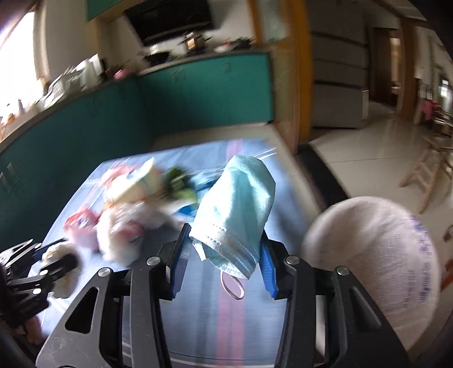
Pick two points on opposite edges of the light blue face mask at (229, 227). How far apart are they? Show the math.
Actual size ≈ 8.0 cm
Endpoints: (217, 268), (252, 156)
Size in pixels = √((252 - 217)² + (268 - 156)²) = 117 px
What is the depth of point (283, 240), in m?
0.191
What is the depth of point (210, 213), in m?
0.100
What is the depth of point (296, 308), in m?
0.047
